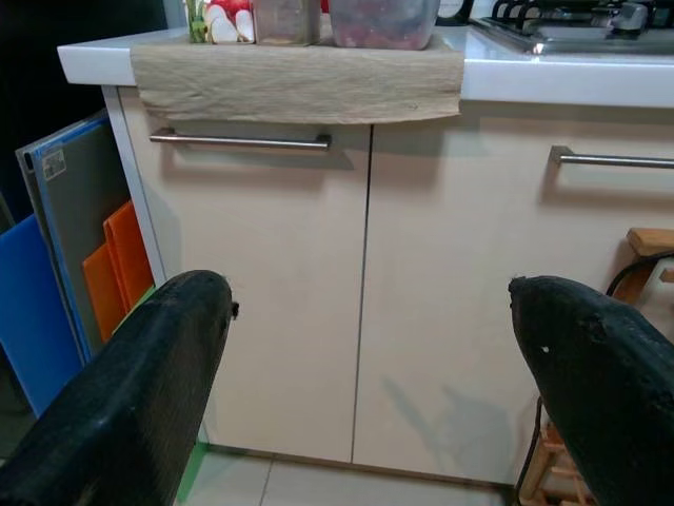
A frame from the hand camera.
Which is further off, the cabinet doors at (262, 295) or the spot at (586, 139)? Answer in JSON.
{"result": "cabinet doors at (262, 295)"}
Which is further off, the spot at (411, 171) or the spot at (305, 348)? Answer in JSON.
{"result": "spot at (305, 348)"}
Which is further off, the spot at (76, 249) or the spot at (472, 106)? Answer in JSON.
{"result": "spot at (76, 249)"}
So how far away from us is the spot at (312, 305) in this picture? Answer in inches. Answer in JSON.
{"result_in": 22.2}
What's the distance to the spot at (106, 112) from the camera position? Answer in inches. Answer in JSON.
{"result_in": 19.5}
